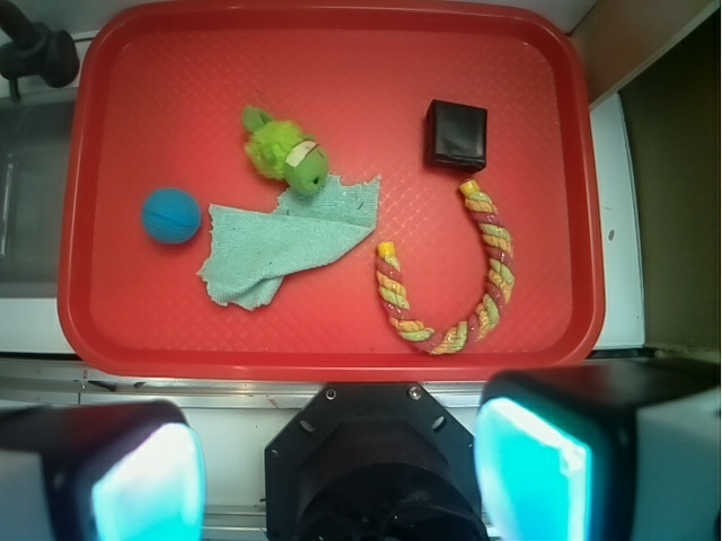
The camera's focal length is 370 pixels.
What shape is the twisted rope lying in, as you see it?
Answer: It is bent into a U-like curve.
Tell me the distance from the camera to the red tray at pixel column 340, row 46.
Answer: 0.290 m
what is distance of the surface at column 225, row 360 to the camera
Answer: 0.261 m
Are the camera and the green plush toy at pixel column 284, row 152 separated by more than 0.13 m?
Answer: Yep
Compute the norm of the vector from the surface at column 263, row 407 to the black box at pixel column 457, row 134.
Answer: 0.240 m
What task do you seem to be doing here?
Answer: Sorting or picking up objects
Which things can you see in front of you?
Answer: I can see a green fuzzy toy, a blue ball, a teal cloth, a black block and a twisted multicoloured rope on a red tray.
